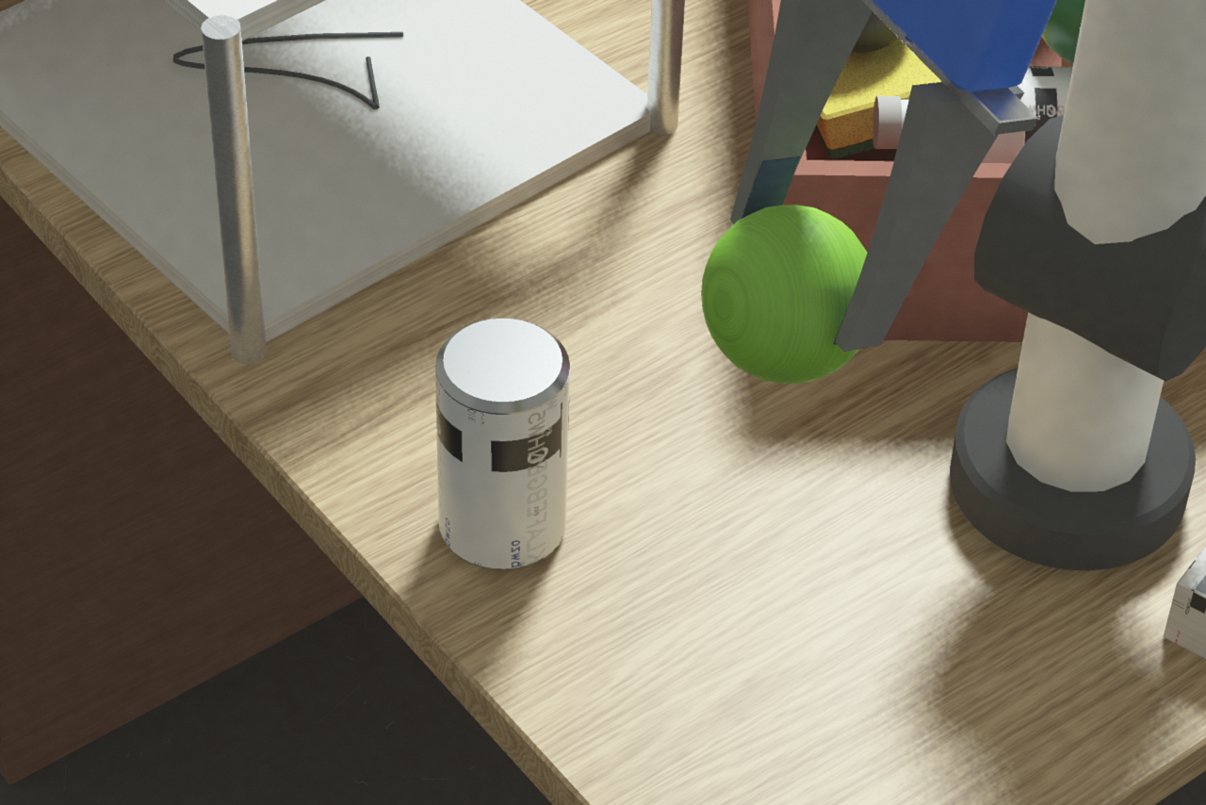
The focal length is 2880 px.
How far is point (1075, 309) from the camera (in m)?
1.375
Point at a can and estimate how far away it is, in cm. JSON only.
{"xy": [502, 442], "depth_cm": 140.0}
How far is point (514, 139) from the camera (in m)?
1.688
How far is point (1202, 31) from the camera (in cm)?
126.6
